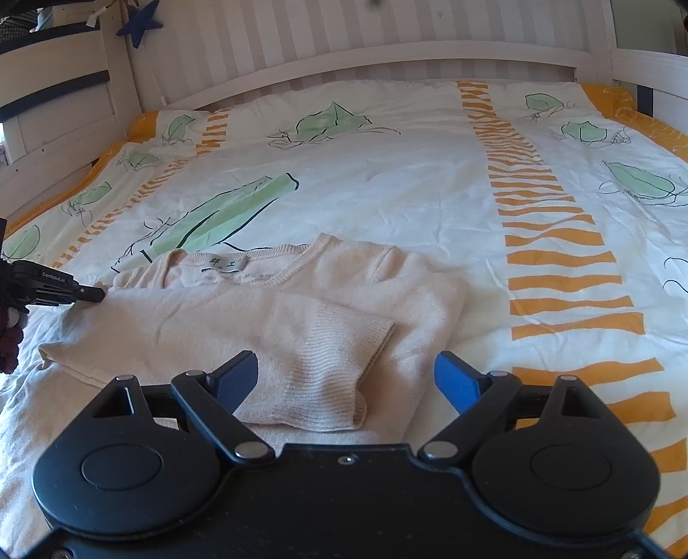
What's the camera depth reading for point (337, 170)?
[A] 46 cm
[B] 95 cm
-> [A]
please estimate depth for point (395, 23)
[A] 80 cm
[B] 46 cm
-> [A]
What's the distance from my viewpoint to point (215, 147)?
[A] 90 cm
[B] 42 cm
-> [A]
Can you tell me which is farther away, point (247, 77) or point (433, 305)?
[A] point (247, 77)
[B] point (433, 305)
-> [A]
Estimate the distance that separates point (337, 170) and point (394, 245).
[A] 14 cm
[B] 26 cm
[C] 4 cm
[D] 8 cm
-> [B]
Farther one, point (394, 245) or point (321, 195)?
[A] point (321, 195)
[B] point (394, 245)
-> [A]
